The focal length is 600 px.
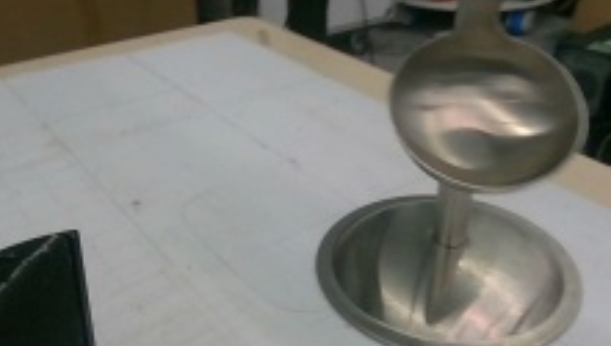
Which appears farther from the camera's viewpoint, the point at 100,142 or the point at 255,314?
the point at 100,142

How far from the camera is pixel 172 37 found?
78.9 cm

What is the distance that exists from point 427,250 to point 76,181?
10.08 inches

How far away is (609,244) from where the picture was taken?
355 millimetres

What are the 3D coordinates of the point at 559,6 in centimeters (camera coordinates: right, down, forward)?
(129.4, -83.8, 312.0)

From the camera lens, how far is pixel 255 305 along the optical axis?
31.4cm

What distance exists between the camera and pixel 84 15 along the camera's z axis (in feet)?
6.438

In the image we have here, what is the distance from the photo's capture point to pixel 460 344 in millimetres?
279

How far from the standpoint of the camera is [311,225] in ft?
1.242

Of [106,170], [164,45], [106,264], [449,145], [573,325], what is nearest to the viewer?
[449,145]

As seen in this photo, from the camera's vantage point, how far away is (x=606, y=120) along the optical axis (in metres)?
1.605

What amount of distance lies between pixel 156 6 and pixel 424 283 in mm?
1936

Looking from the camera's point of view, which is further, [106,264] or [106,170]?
[106,170]

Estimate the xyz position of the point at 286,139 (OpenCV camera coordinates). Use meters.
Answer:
(-0.015, -0.026, 0.487)

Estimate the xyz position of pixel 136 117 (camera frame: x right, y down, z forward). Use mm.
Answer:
(-146, -47, 529)

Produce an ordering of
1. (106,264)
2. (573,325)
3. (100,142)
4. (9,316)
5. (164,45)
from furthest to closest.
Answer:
1. (164,45)
2. (100,142)
3. (106,264)
4. (573,325)
5. (9,316)

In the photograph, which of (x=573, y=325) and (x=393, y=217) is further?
(x=393, y=217)

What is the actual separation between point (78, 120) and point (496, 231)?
36.3 cm

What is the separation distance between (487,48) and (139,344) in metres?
0.215

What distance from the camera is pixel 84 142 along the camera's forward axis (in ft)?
1.610

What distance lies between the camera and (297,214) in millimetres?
389

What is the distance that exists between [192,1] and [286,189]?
1851 millimetres

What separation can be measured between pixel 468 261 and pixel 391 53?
2398 mm
